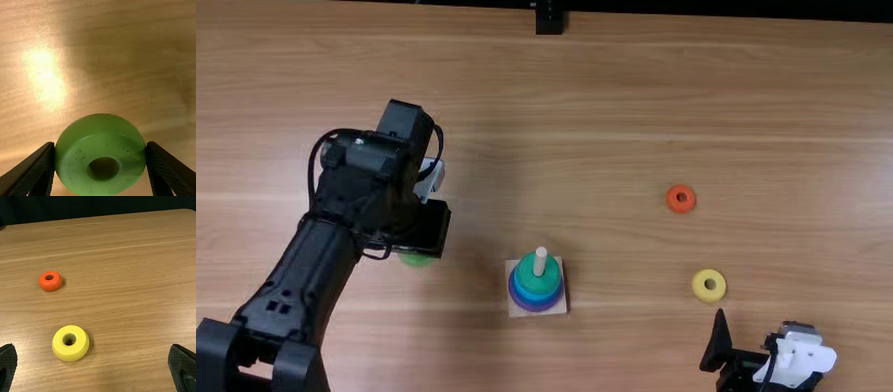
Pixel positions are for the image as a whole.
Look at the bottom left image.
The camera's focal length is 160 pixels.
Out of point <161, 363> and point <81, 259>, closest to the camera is point <161, 363>.
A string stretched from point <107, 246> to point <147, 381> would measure 327 millimeters.
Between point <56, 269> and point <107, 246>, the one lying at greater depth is point <107, 246>.
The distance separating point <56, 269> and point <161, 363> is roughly 267 millimeters.
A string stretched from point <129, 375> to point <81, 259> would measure 266 millimeters.
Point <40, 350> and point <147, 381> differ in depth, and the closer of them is point <147, 381>.
